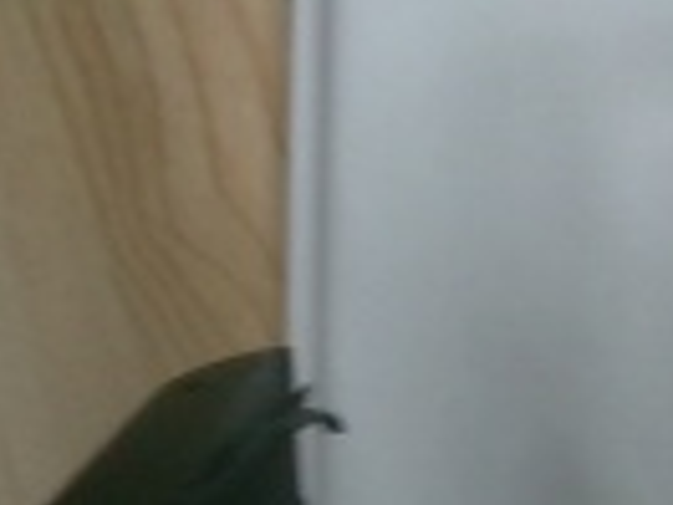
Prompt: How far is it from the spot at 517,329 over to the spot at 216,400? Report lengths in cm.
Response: About 6.5 centimeters.

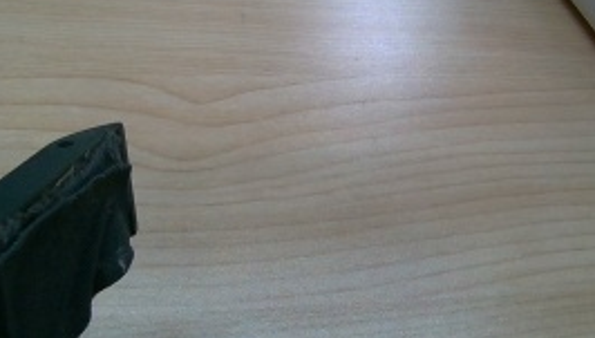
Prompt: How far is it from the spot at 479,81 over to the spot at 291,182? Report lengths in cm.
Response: About 9.0 centimeters.

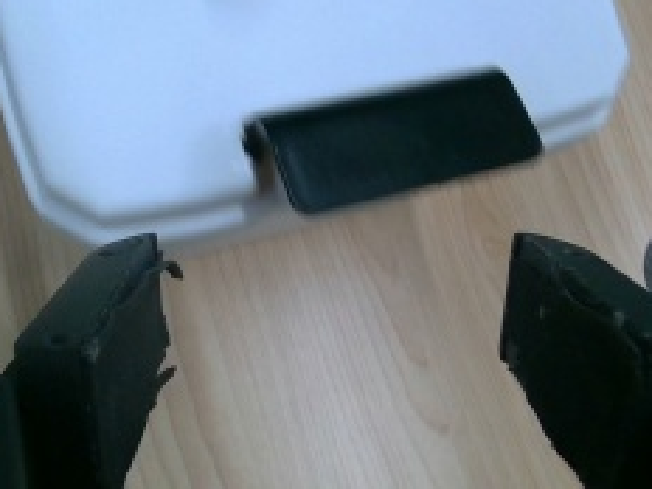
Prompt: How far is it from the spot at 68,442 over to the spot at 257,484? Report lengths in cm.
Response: About 22.7 centimeters.

